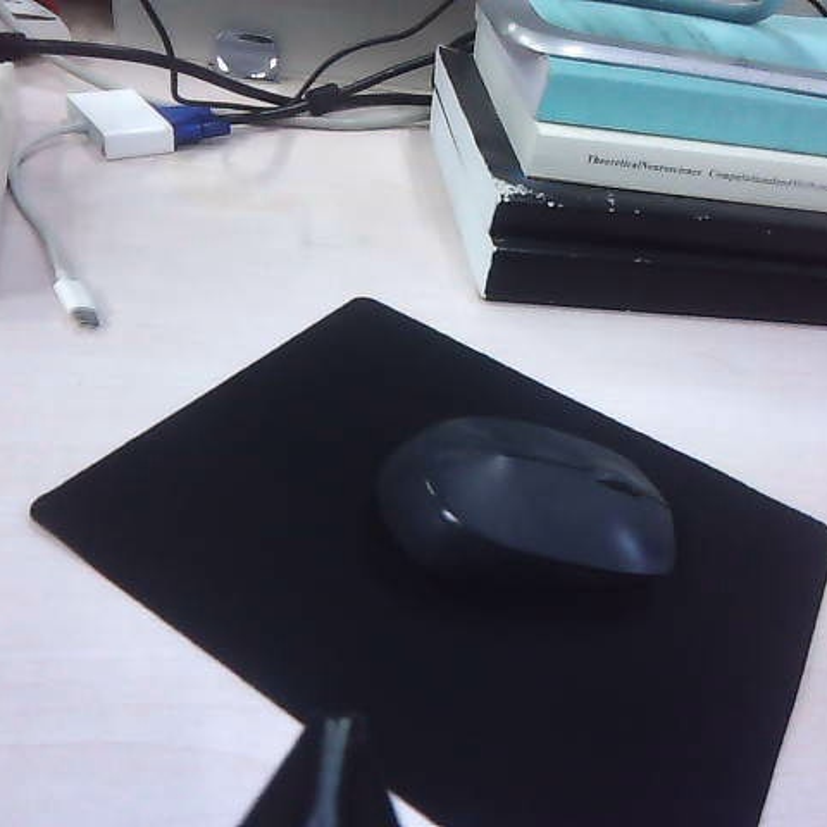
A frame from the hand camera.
### Roughly how long would you say the black mouse is?
9.3 centimeters

